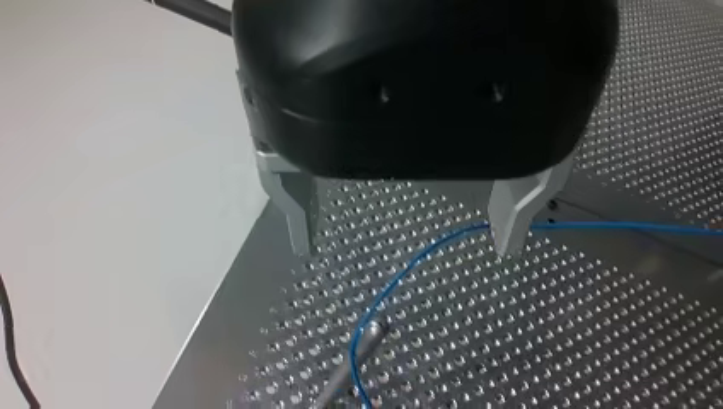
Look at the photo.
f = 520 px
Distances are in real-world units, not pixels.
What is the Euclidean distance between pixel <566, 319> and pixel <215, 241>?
about 0.338 metres
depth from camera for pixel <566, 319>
about 0.502 metres
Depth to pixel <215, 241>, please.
about 0.453 metres
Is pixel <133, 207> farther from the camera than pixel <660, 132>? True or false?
false
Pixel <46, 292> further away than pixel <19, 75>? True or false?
false
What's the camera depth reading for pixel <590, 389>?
about 0.466 metres
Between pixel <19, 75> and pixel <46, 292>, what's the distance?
about 0.249 metres
